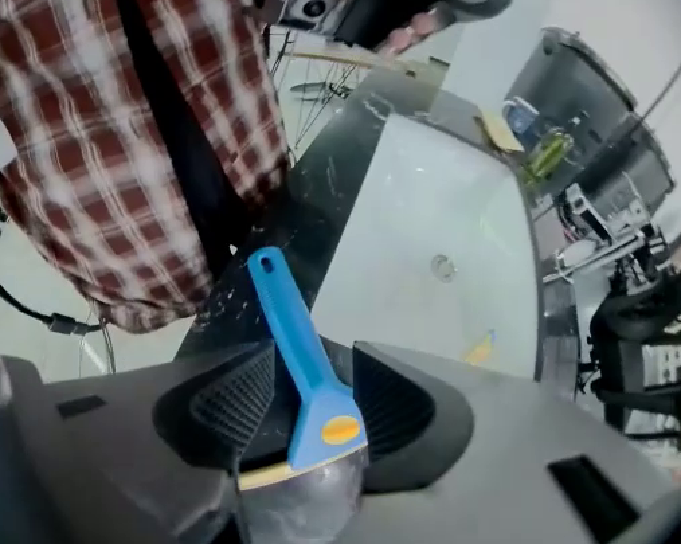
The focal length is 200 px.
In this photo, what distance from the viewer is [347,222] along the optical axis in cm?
22.1

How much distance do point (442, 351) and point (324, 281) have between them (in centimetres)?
15.3

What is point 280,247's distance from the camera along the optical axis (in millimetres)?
193

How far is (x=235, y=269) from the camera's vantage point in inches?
6.93

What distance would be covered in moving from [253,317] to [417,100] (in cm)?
54.6

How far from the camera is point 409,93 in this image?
1.225 feet

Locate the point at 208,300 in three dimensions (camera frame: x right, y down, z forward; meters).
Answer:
(-0.119, 0.028, 0.162)

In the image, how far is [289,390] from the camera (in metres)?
0.148

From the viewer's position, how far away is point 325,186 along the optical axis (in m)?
0.229

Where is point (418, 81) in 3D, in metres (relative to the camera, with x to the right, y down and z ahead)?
(0.242, -0.522, 0.420)

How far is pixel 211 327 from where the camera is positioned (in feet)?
0.511

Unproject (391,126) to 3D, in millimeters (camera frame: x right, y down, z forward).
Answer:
(98, -252, 306)

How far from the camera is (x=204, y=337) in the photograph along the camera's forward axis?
152 millimetres

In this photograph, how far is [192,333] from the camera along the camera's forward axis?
15.1 cm
